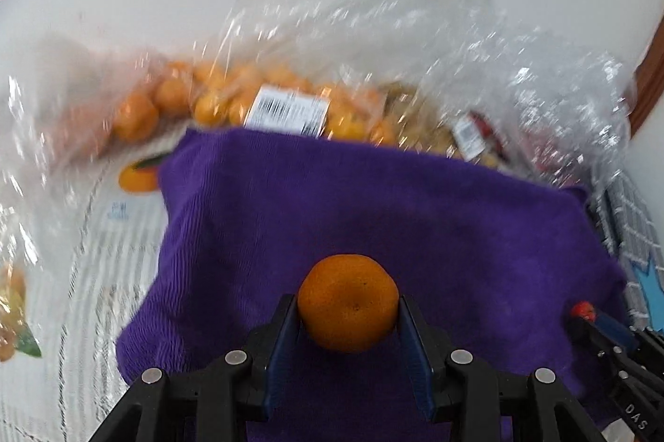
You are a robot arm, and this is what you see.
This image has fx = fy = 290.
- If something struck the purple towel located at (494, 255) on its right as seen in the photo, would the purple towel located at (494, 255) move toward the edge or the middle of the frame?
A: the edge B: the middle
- B
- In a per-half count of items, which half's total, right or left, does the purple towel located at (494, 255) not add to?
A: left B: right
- A
